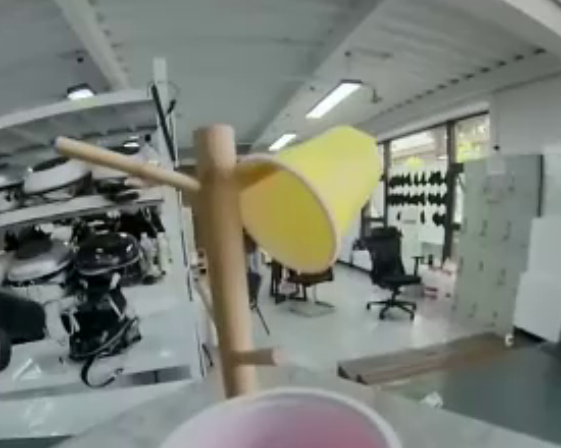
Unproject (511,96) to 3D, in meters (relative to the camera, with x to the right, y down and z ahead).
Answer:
(2.432, -1.520, 2.975)

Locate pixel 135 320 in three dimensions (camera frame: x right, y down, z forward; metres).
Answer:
(-0.836, 0.519, 1.584)

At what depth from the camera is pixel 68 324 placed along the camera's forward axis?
3.761 feet

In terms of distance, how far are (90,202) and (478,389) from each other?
229.9 centimetres

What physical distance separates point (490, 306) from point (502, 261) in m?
0.480

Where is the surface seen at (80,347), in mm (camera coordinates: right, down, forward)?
(-1030, 571, 1295)

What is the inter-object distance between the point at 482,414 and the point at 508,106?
322.7 centimetres

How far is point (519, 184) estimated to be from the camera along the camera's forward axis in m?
2.525

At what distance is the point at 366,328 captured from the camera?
3.128 m

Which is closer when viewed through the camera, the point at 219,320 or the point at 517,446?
the point at 219,320

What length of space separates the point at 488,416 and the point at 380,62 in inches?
134.08

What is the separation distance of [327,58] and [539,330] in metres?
3.029

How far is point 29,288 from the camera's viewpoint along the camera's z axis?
3.571ft

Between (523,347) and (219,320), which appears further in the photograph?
(523,347)

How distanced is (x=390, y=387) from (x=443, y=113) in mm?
3804

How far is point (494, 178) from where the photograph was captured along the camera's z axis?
2787mm

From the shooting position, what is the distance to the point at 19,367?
52.02 inches

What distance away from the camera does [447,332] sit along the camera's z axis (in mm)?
2790

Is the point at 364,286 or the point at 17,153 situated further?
the point at 364,286

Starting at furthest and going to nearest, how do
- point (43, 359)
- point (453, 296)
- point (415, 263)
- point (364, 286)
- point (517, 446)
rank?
point (364, 286) → point (415, 263) → point (453, 296) → point (43, 359) → point (517, 446)

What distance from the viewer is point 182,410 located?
413mm

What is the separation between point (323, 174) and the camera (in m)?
0.149

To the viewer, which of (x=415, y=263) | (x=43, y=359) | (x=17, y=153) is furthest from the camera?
(x=415, y=263)
